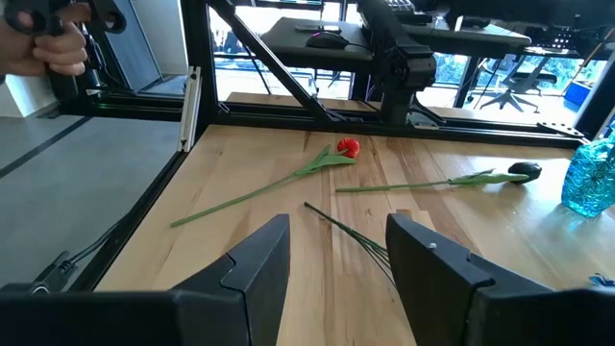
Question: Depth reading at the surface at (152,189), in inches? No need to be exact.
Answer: 17

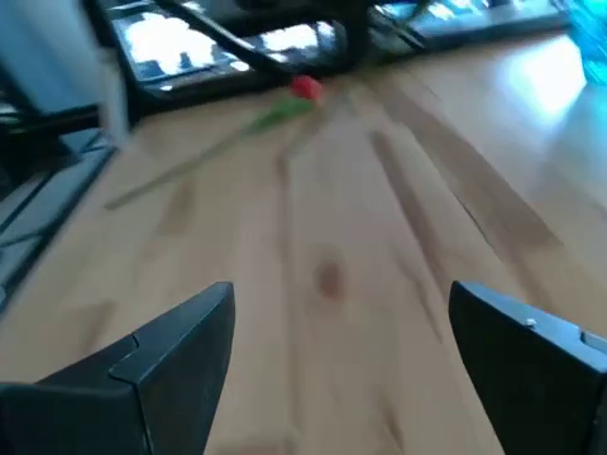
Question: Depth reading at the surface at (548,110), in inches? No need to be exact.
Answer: 16

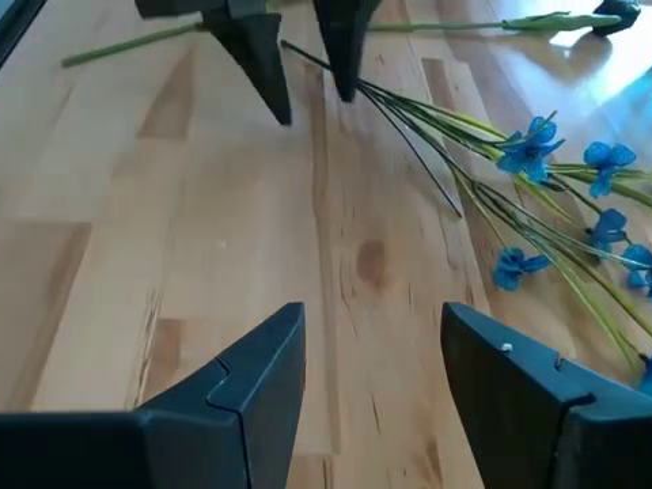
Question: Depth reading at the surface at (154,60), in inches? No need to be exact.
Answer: 13

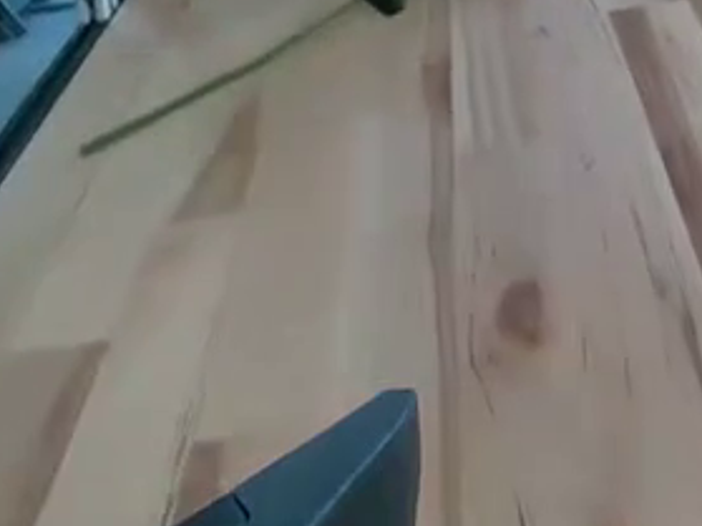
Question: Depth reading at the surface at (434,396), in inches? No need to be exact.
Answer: 10

